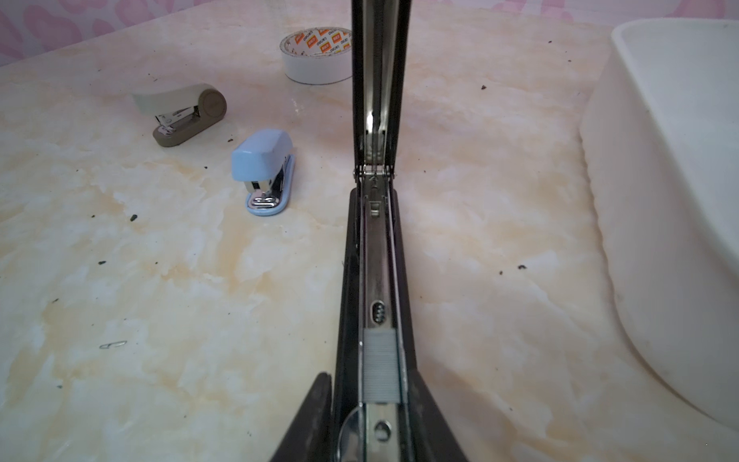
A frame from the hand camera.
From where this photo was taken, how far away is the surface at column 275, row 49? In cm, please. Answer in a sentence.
Relative to the camera, the surface at column 275, row 49 sits at a depth of 36.1 cm.
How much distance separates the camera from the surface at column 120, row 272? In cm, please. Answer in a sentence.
The distance between the camera and the surface at column 120, row 272 comes out to 15.7 cm.
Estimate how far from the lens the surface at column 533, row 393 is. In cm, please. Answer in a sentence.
The surface at column 533, row 393 appears at a camera distance of 11.4 cm.
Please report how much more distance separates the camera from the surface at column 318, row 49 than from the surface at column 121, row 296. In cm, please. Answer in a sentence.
Relative to the surface at column 121, row 296, the surface at column 318, row 49 is further back by 19.5 cm.
